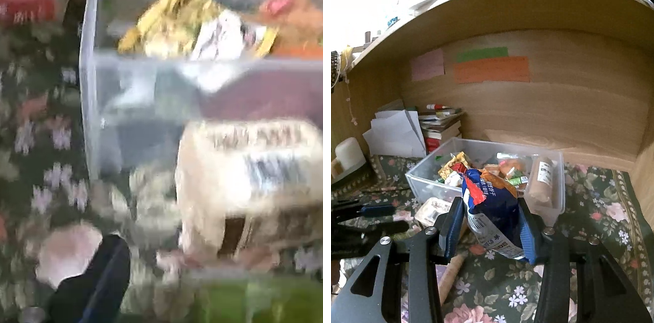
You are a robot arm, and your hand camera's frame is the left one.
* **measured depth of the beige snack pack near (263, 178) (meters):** 0.164
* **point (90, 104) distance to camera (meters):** 0.161
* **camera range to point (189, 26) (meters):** 0.210
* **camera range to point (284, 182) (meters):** 0.162
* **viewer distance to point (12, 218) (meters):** 0.178
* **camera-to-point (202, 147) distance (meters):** 0.172
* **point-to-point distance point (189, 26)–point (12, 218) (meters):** 0.142
